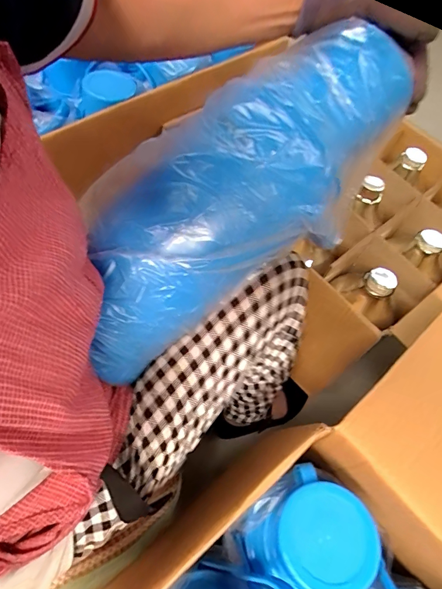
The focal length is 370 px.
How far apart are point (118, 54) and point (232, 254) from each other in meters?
0.220

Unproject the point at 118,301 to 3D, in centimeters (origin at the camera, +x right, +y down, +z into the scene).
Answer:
(-9.3, 0.6, 33.7)

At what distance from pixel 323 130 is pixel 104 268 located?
0.744ft

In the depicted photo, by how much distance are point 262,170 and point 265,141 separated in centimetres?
2.4

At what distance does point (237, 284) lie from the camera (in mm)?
379

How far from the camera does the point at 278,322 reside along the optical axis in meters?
0.443

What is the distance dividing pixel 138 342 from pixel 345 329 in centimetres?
33.7

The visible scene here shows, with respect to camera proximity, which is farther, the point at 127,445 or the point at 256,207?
the point at 127,445

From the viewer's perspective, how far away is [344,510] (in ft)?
1.256

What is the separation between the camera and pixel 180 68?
0.678m

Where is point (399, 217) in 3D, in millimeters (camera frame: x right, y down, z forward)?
(333, -143, 691)

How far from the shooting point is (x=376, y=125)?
1.101 ft

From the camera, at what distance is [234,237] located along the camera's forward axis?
0.330 m

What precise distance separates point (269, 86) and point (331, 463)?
1.416 ft

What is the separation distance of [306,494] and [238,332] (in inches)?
7.54

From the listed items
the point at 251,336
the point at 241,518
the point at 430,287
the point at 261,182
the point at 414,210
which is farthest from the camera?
the point at 414,210

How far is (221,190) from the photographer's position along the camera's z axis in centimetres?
31.6

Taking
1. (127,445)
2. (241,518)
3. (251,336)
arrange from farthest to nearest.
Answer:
(241,518) > (251,336) > (127,445)

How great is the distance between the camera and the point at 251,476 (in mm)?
397

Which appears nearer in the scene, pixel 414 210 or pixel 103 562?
pixel 103 562

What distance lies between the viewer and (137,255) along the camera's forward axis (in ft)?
1.067

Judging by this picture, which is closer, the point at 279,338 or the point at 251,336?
the point at 251,336

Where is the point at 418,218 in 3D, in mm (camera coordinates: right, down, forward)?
(361, -138, 678)
